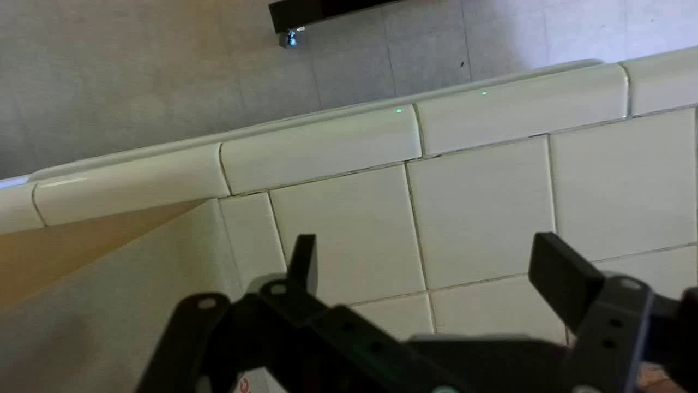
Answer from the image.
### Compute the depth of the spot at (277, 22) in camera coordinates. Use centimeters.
I'd say 109.9 cm.

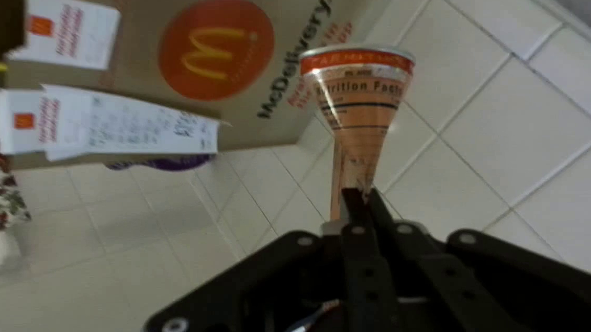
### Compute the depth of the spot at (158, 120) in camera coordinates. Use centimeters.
I'd say 42.5 cm.

